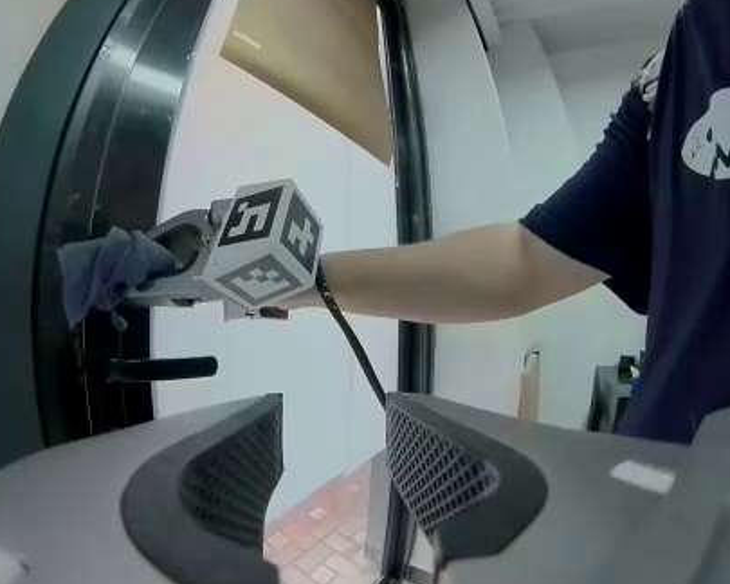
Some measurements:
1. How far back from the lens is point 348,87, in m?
The depth is 0.582 m.
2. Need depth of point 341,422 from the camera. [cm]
Looks like 59.2 cm.
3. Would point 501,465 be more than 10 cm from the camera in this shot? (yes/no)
No
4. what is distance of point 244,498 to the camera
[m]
About 0.081 m.
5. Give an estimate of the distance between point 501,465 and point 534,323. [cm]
Close to 128.2 cm.
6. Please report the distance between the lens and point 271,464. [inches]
Somewhere near 3.9 in.
